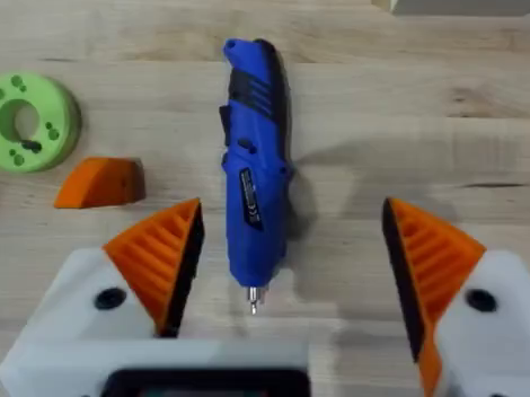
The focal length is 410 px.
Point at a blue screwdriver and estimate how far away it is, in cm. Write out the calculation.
Position in the image: (255, 160)
Opposite edges: (254, 40), (260, 299)
Span in the image = √((260 - 254)² + (299 - 40)²) = 259 px
Real span ≈ 21.8 cm
Depth = focal length · real span / span in the image = 410 · 21.8 / 259 = 34.5 cm
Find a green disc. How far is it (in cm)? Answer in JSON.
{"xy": [26, 118], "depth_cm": 37.6}
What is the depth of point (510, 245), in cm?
35.7
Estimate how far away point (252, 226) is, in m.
0.32
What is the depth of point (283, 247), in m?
0.34
